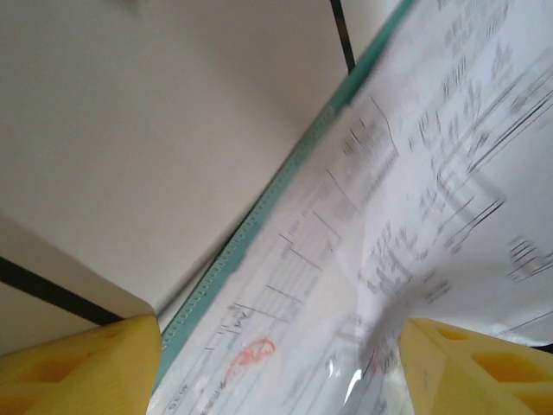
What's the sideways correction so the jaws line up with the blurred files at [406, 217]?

6.8 centimeters to the right

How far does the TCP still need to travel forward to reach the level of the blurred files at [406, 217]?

9.1 centimeters

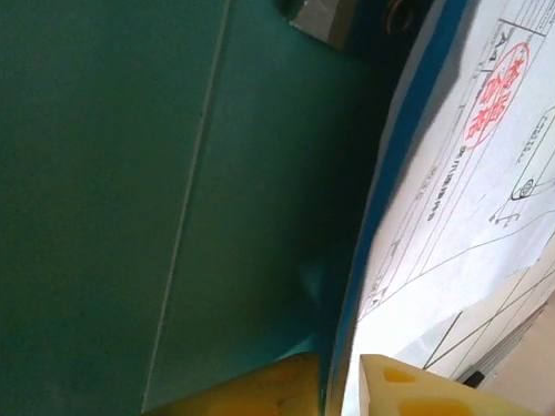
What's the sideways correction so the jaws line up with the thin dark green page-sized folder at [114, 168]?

2.4 centimeters to the left

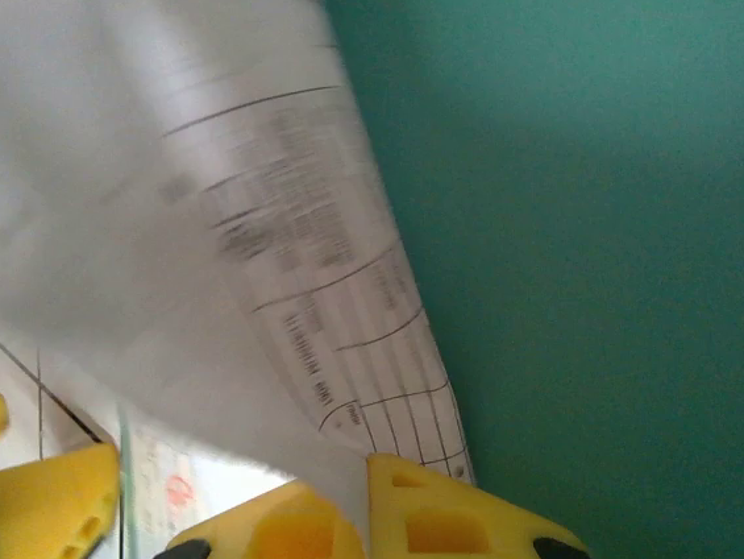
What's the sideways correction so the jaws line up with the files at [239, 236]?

3.4 centimeters to the left

